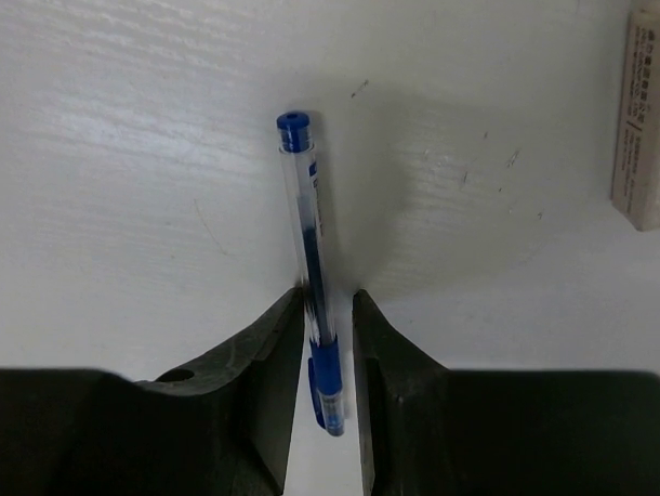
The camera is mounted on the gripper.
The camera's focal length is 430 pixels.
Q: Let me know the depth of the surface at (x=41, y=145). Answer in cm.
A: about 11.6 cm
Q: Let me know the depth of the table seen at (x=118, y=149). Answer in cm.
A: about 11.6 cm
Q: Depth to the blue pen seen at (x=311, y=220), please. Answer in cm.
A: about 12.4 cm
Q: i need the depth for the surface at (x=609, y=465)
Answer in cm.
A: about 2.9 cm
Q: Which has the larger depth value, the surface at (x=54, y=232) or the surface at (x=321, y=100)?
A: the surface at (x=54, y=232)
